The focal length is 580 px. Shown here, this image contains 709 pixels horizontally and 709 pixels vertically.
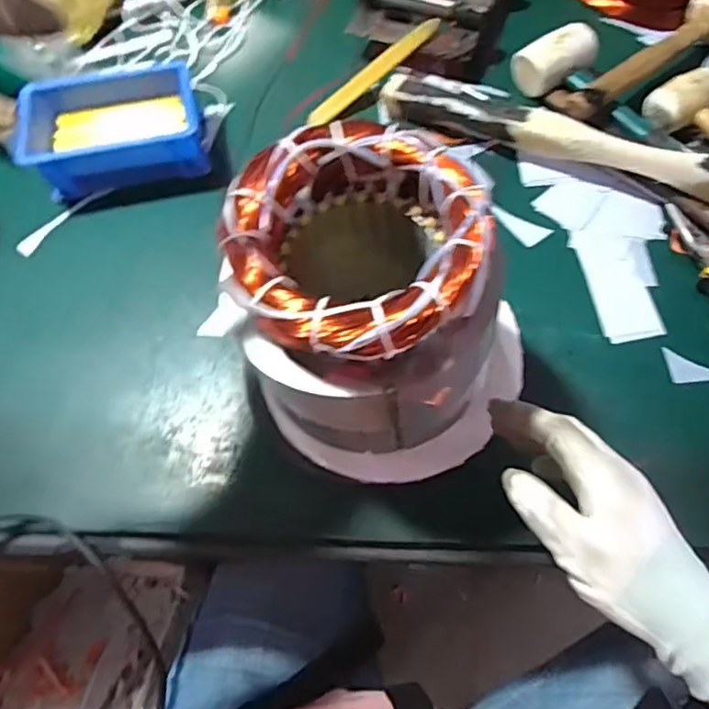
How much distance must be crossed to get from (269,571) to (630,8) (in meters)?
0.75

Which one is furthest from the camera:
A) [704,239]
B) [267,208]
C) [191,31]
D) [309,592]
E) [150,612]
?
[150,612]

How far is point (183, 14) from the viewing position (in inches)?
25.97

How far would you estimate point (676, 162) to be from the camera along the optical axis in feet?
1.48

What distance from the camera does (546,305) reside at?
46.3cm

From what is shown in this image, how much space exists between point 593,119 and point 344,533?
430 mm

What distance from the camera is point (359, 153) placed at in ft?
1.03

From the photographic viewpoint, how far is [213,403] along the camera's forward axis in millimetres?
461

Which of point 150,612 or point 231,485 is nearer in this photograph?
point 231,485

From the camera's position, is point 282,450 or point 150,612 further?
point 150,612

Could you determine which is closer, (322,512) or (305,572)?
(322,512)

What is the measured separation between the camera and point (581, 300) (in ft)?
1.52

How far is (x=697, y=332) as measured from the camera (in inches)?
17.09

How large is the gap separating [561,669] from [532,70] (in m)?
0.59

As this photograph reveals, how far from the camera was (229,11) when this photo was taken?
656 mm

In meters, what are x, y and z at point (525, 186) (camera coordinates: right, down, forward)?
(0.162, -0.157, 0.521)

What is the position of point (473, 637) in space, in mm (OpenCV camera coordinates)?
(221, 511, 1041)

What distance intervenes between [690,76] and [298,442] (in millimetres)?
496

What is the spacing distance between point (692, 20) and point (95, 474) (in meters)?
0.70

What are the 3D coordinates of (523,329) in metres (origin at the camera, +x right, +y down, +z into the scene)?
(0.138, -0.021, 0.451)

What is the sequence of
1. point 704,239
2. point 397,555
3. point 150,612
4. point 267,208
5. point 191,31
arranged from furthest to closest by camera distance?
1. point 150,612
2. point 191,31
3. point 704,239
4. point 397,555
5. point 267,208

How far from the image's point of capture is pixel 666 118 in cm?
50.4

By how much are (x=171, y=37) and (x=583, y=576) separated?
657 mm
